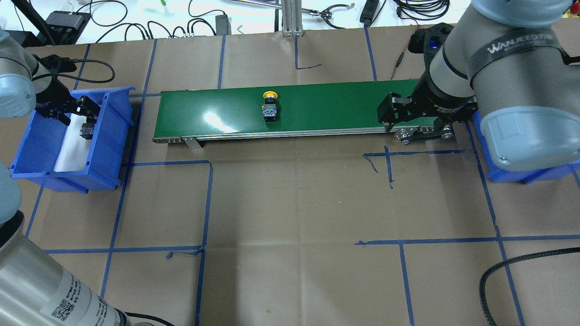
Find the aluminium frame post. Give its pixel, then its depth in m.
(292, 11), 0.978 m
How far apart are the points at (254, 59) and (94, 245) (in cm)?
71.1
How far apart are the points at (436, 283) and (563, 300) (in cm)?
27.6
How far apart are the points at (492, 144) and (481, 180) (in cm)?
61.1
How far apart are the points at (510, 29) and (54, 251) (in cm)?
102.8
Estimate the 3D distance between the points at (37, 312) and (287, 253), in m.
0.51
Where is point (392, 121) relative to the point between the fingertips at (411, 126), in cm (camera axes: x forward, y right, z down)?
-4.7, -5.1, -0.3
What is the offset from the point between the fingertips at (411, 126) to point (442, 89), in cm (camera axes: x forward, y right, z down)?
-17.6, -2.5, -2.9
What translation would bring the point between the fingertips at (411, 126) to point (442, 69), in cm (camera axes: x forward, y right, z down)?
-19.6, -3.5, -5.0
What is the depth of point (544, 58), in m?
0.28
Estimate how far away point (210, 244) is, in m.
0.80
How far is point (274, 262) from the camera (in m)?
0.77
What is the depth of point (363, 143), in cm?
89.6
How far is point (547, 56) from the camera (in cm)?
28.3
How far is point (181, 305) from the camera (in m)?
0.74
